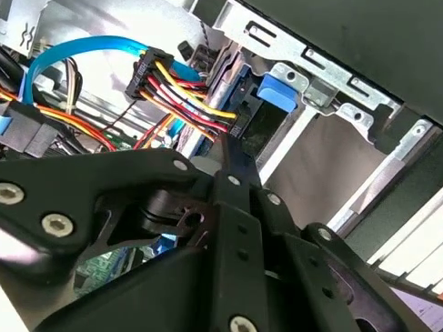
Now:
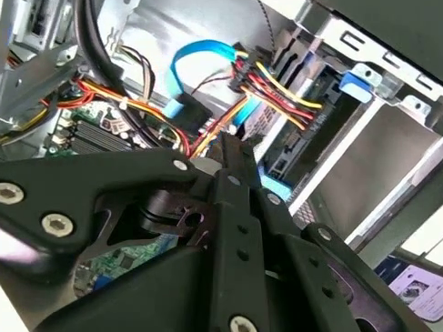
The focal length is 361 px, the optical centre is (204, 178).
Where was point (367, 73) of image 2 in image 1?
[290, 75]
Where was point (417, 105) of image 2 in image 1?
[357, 116]
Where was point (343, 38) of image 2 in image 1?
[249, 31]
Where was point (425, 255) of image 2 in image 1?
[406, 275]
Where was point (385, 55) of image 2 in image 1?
[304, 53]
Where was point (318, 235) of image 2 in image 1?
on the gripper
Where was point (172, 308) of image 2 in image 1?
on the gripper
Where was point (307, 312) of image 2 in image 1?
on the gripper
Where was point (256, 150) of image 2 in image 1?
hidden
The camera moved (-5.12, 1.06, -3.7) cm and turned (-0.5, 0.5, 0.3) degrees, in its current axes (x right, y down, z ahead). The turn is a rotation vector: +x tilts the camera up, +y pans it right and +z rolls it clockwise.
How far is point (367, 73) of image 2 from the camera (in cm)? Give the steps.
Match in image 1: (290, 75)
Lens distortion: small
Corrected for the turn = (290, 75) rotated by (0.5, -0.5, -0.3) degrees = (286, 71)
Parallax in x = 286 − 367 = -81 px
Pixels from centre = 286 − 204 = 82 px
Depth = (focal length × move right − pixels from centre × move ahead) / parallax = (361 × (-5.12) − 82 × (-3.7)) / (-81) = (-1848.32 − (-303.4)) / (-81) = -1544.92 / (-81) = 19.1 cm
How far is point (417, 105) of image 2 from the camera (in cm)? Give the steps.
Match in image 1: (357, 116)
Lens distortion: small
Corrected for the turn = (357, 116) rotated by (0.5, -0.5, -0.3) degrees = (353, 112)
Parallax in x = 353 − 417 = -64 px
Pixels from centre = 353 − 204 = 149 px
Depth = (focal length × move right − pixels from centre × move ahead) / parallax = (361 × (-5.12) − 149 × (-3.7)) / (-64) = (-1848.32 − (-551.3)) / (-64) = -1297.02 / (-64) = 20.3 cm
